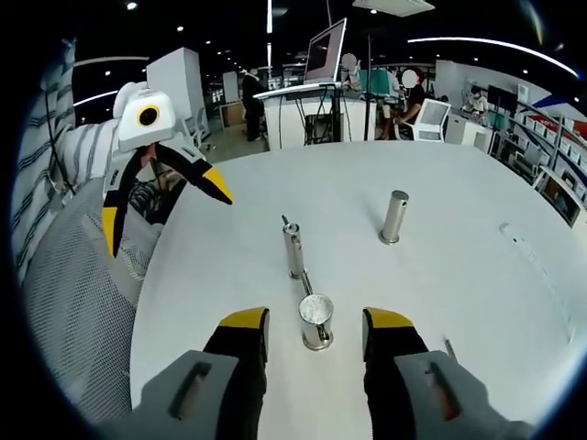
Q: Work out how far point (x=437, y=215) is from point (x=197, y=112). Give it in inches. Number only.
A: 169
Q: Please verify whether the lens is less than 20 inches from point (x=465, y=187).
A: Yes.
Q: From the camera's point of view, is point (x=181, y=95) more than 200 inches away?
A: No.
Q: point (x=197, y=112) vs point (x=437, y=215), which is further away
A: point (x=197, y=112)
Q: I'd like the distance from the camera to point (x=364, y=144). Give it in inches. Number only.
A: 20
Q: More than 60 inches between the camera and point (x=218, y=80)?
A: Yes.
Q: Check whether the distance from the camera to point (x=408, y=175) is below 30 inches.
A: Yes.
